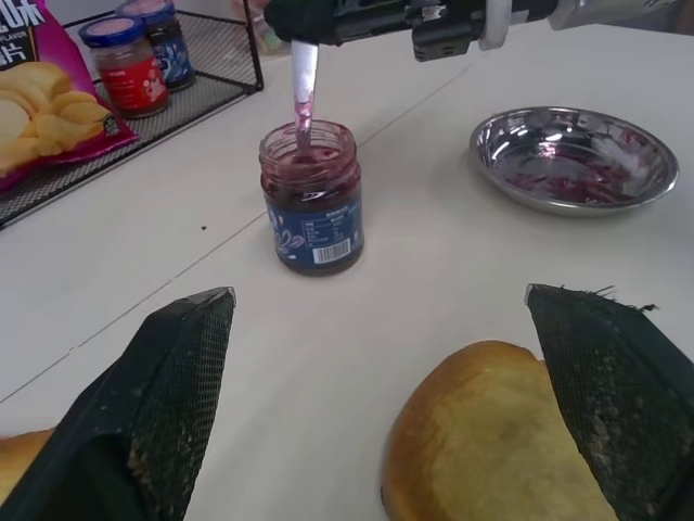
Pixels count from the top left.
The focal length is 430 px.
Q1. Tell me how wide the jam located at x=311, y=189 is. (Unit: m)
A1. Approximately 0.054 m

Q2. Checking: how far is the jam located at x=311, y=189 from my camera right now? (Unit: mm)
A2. Approximately 233 mm

